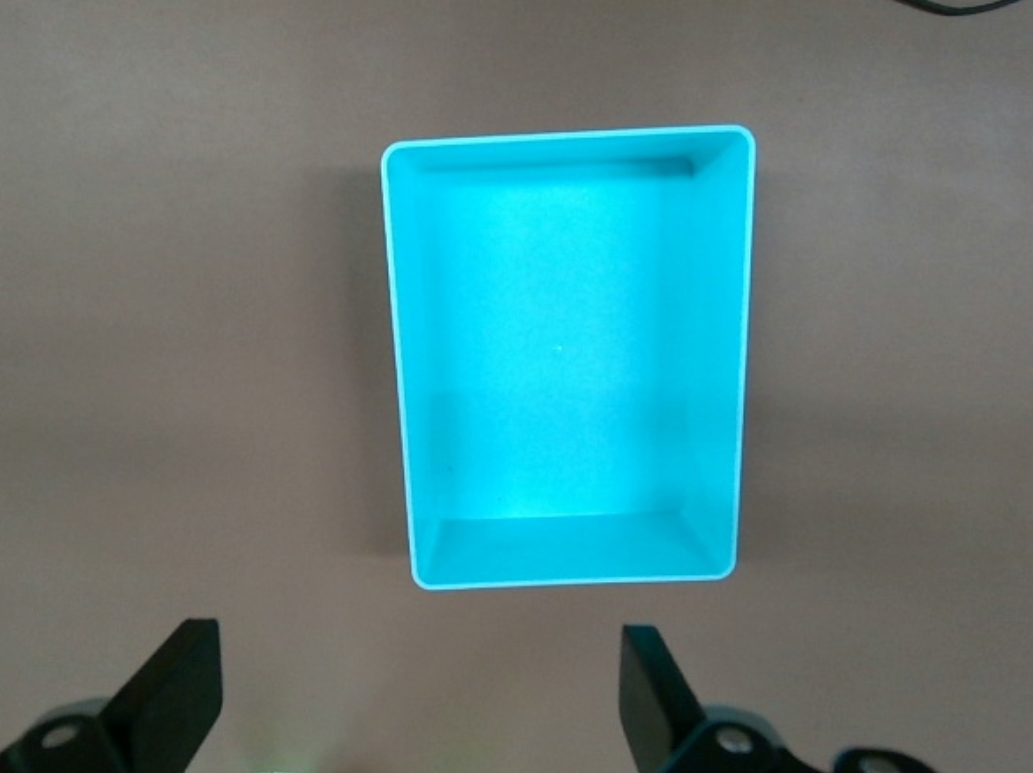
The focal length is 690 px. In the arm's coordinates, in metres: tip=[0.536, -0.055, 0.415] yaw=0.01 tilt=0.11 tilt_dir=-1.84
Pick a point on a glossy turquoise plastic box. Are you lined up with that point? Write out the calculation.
Glossy turquoise plastic box: pixel (571, 269)
Where the gripper would land: (468, 350)
Gap right in the image: about 0.085 m
Gap up in the image: about 0.065 m
Image right, in the arm's axes = (cos(yaw), sin(yaw)) = (cos(0.01), sin(0.01)) = (1.000, 0.010)
Image up, in the arm's axes = (-sin(yaw), cos(yaw)) = (-0.010, 1.000)
Move = gap right * image right + gap up * image up = 0.085 * (1.000, 0.010) + 0.065 * (-0.010, 1.000) = (0.084, 0.066) m
Target = tip + move = (0.536, -0.055) + (0.084, 0.066) = (0.620, 0.011) m
Distance to move = sqrt(0.084^2 + 0.066^2) = 0.107 m
Lined up (within 0.02 m)? 0.107 >= 0.02, so no
